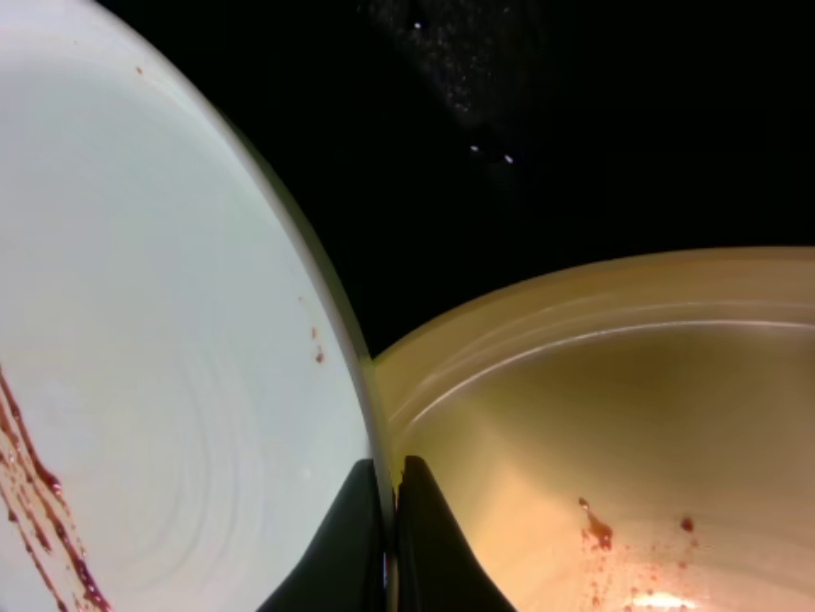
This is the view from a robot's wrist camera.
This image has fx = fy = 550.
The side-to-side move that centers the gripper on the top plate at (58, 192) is 3 inches to the left.
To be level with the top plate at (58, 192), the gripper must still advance 2 inches.
